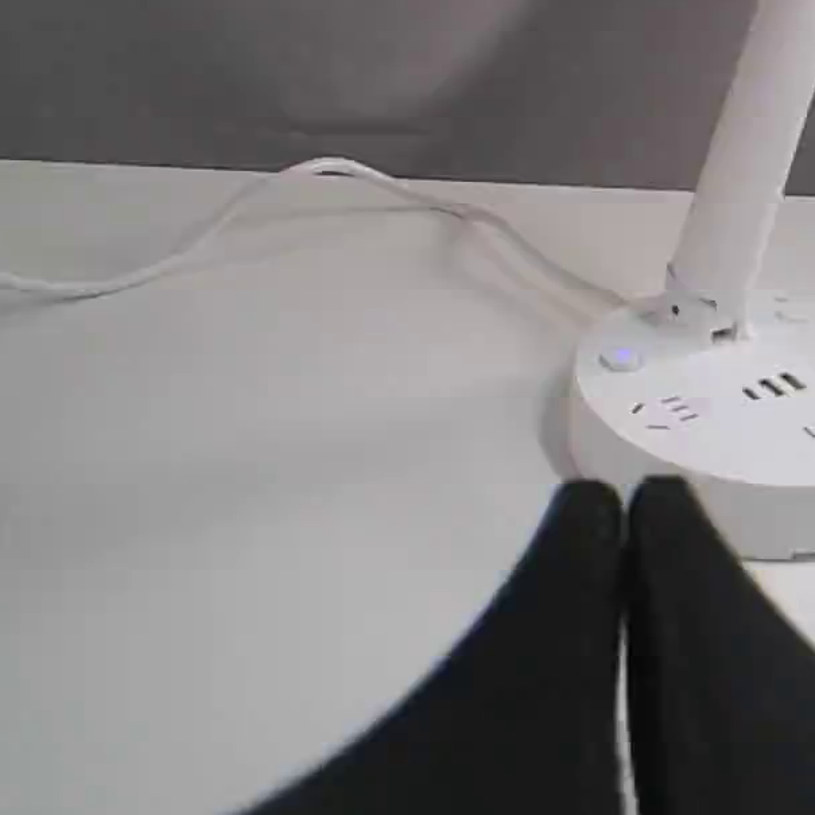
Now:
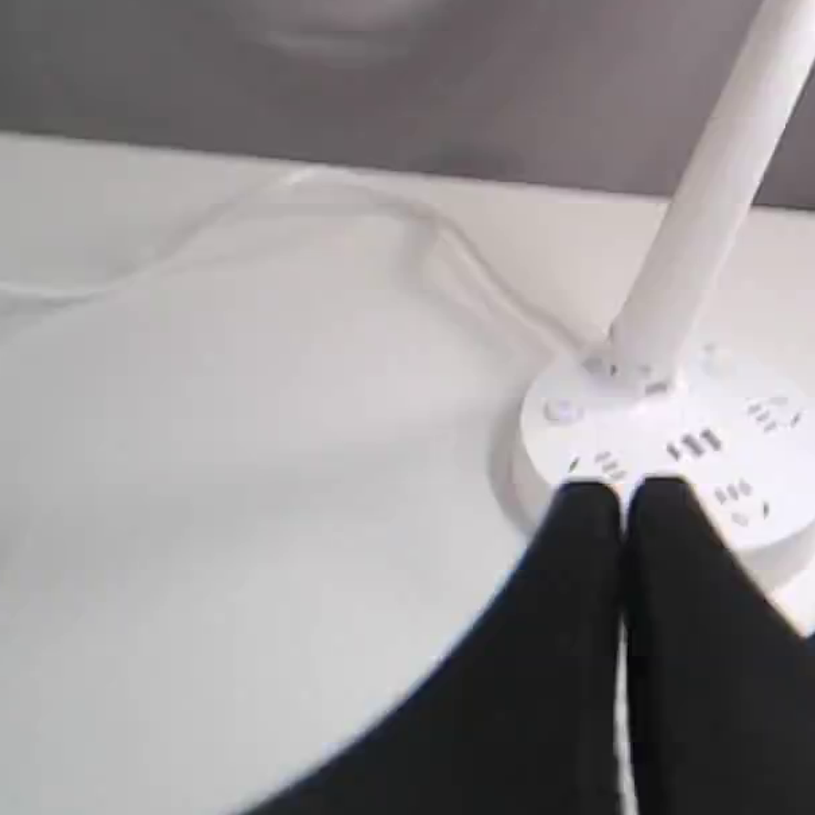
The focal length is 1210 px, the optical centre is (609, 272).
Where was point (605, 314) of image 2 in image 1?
[658, 278]
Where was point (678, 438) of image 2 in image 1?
[754, 382]
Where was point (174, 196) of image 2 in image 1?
[192, 204]
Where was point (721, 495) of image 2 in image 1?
[811, 432]
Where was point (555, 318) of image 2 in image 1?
[606, 294]
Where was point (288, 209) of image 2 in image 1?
[314, 211]
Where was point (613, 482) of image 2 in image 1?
[685, 423]
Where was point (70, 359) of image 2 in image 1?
[75, 347]
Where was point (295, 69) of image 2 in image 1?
hidden
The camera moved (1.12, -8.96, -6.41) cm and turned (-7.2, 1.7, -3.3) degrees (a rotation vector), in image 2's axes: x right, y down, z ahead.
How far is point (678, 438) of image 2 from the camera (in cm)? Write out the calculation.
Match in image 1: (754, 382)
Lens distortion: small
Without the rotation = (754, 382) rotated by (7.2, -1.7, 3.3) degrees = (715, 237)
Disparity in y = 237 - 438 = -201 px
Pixels from centre = 237 - 272 = -35 px
Depth = (focal length * move down - pixels from centre * move ahead) / disparity = (1210 * (-8.96) - (-35) * (-6.41)) / (-201) = (-10841.6 - 224.35) / (-201) = -11065.95 / (-201) = 55.1 cm
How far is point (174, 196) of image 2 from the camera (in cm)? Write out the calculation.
Match in image 1: (192, 204)
Lens distortion: small
Without the rotation = (192, 204) rotated by (7.2, -1.7, 3.3) degrees = (153, 22)
Disparity in y = 22 - 196 = -174 px
Pixels from centre = 22 - 272 = -250 px
Depth = (focal length * move down - pixels from centre * move ahead) / disparity = (1210 * (-8.96) - (-250) * (-6.41)) / (-174) = (-10841.6 - 1602.5) / (-174) = -12444.1 / (-174) = 71.5 cm
